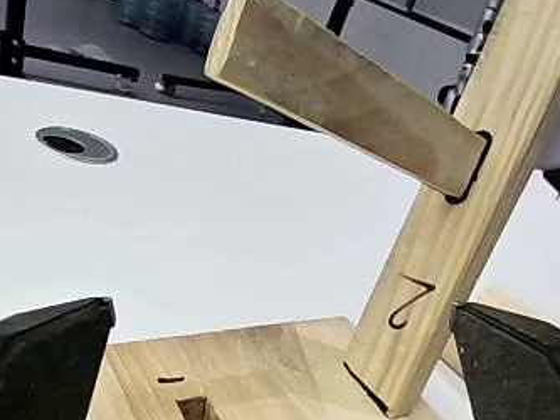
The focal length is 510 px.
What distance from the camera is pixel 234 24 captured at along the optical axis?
0.13 m

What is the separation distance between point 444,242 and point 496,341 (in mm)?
133

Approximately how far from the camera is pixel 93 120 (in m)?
0.46

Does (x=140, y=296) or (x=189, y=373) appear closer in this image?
(x=189, y=373)

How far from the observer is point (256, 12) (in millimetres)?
129

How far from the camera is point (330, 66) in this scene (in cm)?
15.1

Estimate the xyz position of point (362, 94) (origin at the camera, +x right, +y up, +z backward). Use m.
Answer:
(0.025, 0.035, -0.161)

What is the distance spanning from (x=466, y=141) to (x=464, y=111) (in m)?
0.02

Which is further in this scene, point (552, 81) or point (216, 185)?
point (216, 185)

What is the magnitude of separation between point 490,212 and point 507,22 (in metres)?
0.07

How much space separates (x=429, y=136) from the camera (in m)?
0.18

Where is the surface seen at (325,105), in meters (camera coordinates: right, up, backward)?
(0.013, 0.030, -0.154)

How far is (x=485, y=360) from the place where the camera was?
0.273ft

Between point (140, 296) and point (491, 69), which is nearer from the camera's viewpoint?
point (491, 69)

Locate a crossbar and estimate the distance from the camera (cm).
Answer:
[337,84], 15.4 cm

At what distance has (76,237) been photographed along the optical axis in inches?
11.82

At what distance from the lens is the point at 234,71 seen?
132 mm
